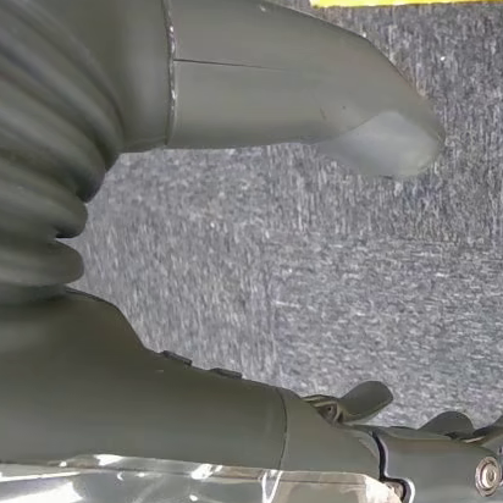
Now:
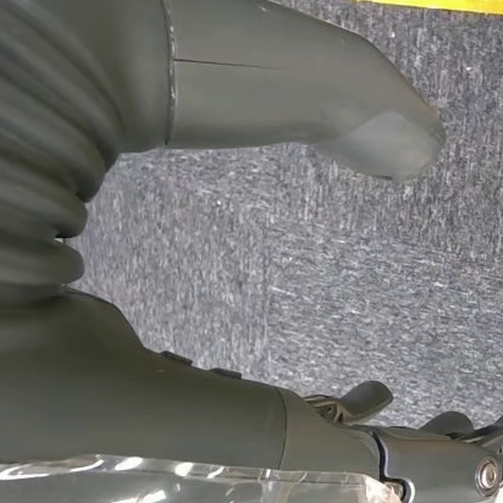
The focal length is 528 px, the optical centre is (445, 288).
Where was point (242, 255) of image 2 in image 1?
[241, 274]
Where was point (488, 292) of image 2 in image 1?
[490, 275]
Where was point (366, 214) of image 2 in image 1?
[360, 215]
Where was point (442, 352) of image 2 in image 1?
[452, 341]
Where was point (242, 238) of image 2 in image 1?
[239, 257]
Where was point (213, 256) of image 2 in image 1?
[212, 279]
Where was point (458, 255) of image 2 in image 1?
[455, 243]
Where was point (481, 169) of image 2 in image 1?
[467, 155]
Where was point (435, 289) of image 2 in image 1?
[437, 280]
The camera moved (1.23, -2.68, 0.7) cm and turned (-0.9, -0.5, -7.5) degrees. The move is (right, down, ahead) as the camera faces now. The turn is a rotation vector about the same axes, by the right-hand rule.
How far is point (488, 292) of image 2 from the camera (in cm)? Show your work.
In image 1: (490, 275)
Lens distortion: small
Without the rotation = (490, 275) rotated by (0.9, 0.5, 7.5) degrees = (497, 273)
Disparity in y = 273 - 292 = -19 px
Pixels from centre = 273 - 288 = -15 px
Depth = (focal length · move down - pixels from centre · move ahead) / disparity = (528 · (-2.68) - (-15) · 0.7) / (-19) = (-1415.04 - (-10.5)) / (-19) = -1404.54 / (-19) = 73.9 cm
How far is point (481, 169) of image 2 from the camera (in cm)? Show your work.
In image 1: (467, 155)
Lens distortion: small
Without the rotation = (467, 155) rotated by (0.9, 0.5, 7.5) degrees = (490, 150)
Disparity in y = 150 - 169 = -19 px
Pixels from centre = 150 - 288 = -138 px
Depth = (focal length · move down - pixels from centre · move ahead) / disparity = (528 · (-2.68) - (-138) · 0.7) / (-19) = (-1415.04 - (-96.6)) / (-19) = -1318.44 / (-19) = 69.4 cm
